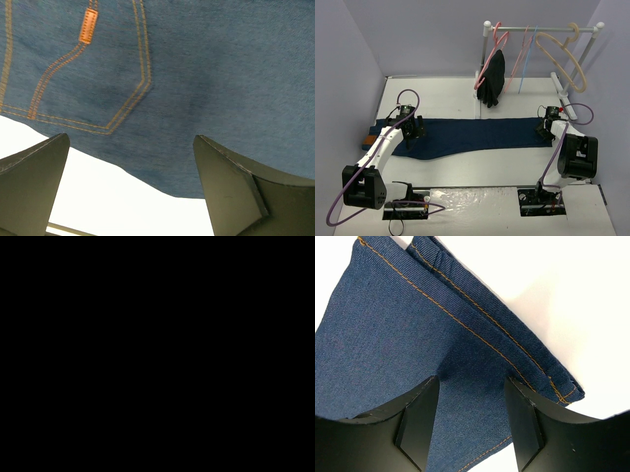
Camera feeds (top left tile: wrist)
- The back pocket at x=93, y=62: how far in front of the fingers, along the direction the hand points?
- 0.096 m forward.
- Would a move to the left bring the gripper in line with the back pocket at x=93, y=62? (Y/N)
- Y
